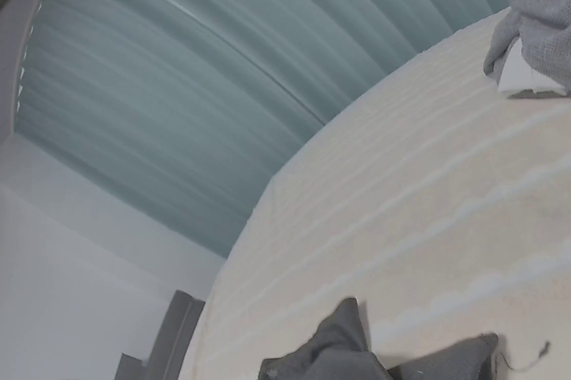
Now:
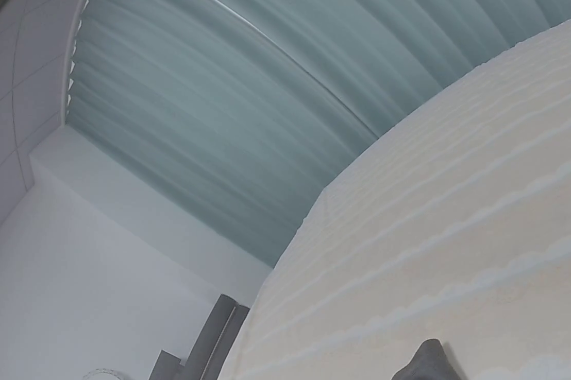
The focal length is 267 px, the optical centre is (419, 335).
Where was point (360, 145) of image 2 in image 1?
[307, 133]
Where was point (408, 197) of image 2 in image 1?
[339, 189]
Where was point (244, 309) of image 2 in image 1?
[200, 303]
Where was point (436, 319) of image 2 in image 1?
[349, 288]
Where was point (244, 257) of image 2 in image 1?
[197, 251]
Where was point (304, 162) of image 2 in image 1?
[253, 151]
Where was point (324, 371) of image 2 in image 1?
[271, 343]
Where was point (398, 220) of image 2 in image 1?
[330, 210]
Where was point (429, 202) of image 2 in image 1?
[354, 194]
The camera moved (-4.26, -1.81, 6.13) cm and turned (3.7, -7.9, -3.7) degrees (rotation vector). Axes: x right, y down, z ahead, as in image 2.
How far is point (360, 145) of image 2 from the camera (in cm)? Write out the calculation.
In image 1: (307, 133)
Lens distortion: too large to triangulate
Estimated depth: about 127.3 cm
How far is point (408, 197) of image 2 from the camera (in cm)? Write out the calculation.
In image 1: (339, 189)
Lens distortion: too large to triangulate
Estimated depth: about 35.9 cm
